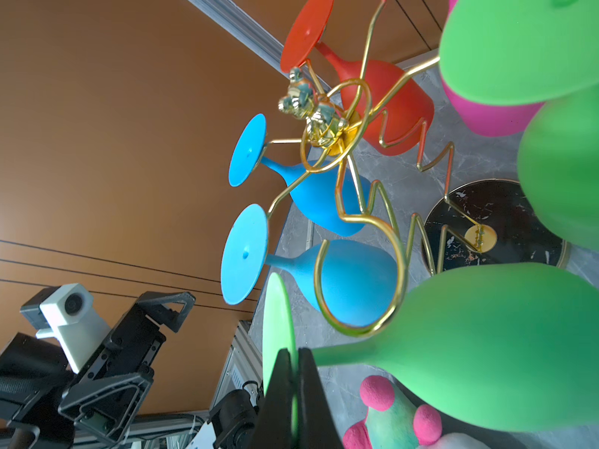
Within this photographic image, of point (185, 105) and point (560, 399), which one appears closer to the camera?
point (560, 399)

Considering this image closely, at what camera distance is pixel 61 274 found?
1.776 ft

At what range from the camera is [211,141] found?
65.5 cm

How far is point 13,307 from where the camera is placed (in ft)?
1.67

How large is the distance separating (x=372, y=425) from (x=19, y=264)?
703 mm

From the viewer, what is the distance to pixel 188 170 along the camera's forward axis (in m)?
0.64

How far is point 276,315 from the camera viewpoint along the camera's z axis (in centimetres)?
11.8

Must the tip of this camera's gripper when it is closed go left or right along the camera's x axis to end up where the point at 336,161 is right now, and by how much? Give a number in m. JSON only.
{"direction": "right", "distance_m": 0.026}

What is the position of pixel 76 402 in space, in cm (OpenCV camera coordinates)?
(-20.0, 15.0, 22.6)

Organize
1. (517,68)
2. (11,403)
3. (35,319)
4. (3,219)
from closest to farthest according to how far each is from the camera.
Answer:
(517,68) → (35,319) → (11,403) → (3,219)

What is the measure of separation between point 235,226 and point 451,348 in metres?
0.17

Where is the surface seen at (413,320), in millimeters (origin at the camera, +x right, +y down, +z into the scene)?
(56, 44, 128)

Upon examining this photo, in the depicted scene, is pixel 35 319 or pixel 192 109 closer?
pixel 35 319

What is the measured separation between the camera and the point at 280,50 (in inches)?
26.96

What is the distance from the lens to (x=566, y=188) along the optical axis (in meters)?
0.13

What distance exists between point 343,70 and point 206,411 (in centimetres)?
93.6

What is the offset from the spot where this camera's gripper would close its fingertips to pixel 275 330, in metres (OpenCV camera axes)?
(-0.009, -0.001, 0.023)

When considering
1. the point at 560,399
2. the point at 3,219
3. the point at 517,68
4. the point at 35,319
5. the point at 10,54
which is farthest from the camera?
the point at 3,219

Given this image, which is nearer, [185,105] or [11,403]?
[11,403]

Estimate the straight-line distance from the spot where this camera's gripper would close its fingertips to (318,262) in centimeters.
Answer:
4.9

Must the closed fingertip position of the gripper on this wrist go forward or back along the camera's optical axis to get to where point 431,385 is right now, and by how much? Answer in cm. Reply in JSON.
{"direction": "forward", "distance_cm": 2.5}

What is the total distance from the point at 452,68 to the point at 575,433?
34.4 cm

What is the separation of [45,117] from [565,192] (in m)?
0.75

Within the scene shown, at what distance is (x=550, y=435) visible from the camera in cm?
25.7

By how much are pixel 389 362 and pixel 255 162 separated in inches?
7.23

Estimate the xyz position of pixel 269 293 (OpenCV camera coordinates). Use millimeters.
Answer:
(-16, 34, 134)

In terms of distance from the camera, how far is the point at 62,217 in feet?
1.72
